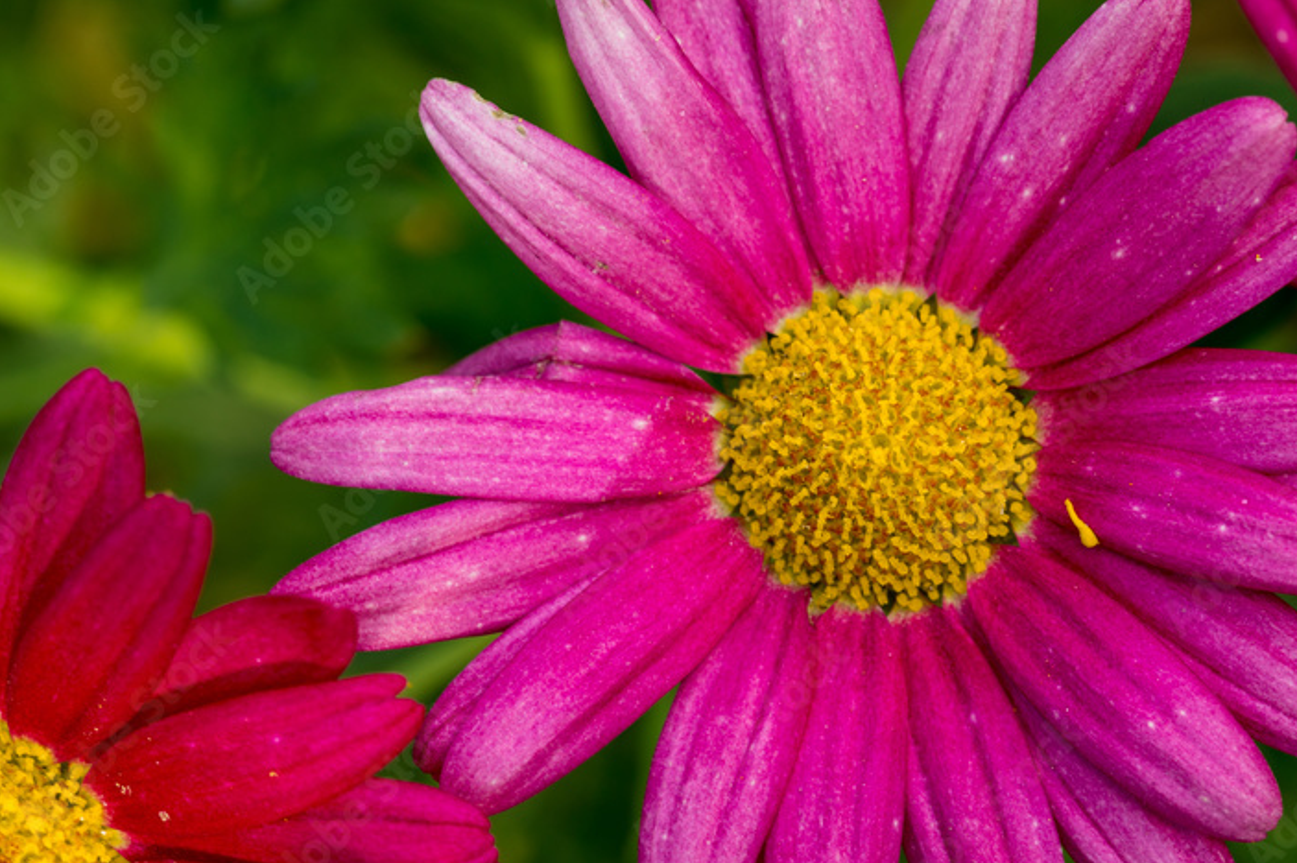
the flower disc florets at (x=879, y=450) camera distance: 13.1 centimeters
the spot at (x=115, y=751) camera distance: 12.8 centimeters
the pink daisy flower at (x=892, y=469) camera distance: 13.1 centimeters
